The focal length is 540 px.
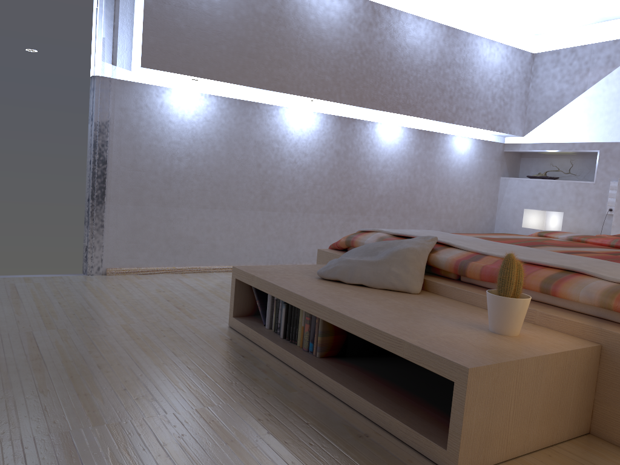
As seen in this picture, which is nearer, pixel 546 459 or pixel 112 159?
pixel 546 459

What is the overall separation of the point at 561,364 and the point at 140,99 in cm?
304

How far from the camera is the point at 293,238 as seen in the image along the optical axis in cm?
442

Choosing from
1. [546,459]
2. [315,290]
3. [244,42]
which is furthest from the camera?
[244,42]

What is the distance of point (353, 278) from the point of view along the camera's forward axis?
2.42m

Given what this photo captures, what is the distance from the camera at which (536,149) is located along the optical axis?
17.6 ft

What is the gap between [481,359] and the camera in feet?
4.92

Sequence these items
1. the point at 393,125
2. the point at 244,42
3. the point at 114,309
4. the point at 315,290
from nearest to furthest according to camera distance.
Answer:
the point at 315,290
the point at 114,309
the point at 244,42
the point at 393,125

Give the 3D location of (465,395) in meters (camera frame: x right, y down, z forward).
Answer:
(0.41, 0.43, 1.42)

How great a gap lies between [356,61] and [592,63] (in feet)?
7.55

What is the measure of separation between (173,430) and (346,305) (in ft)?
2.50

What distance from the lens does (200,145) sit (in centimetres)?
389

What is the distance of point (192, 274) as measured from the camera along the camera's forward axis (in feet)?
12.9

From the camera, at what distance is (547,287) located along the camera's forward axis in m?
2.03

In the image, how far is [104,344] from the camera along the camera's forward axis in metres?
2.26

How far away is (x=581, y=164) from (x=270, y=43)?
3357mm

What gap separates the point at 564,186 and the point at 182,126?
11.8ft

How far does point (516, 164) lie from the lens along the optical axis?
582 cm

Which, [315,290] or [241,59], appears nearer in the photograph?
[315,290]

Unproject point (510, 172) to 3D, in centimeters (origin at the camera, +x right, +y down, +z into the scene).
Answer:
(216, -65, 579)

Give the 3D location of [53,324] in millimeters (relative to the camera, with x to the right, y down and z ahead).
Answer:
(-1182, 426, 2474)

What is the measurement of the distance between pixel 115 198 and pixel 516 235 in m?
2.76

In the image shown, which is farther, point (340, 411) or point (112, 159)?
point (112, 159)
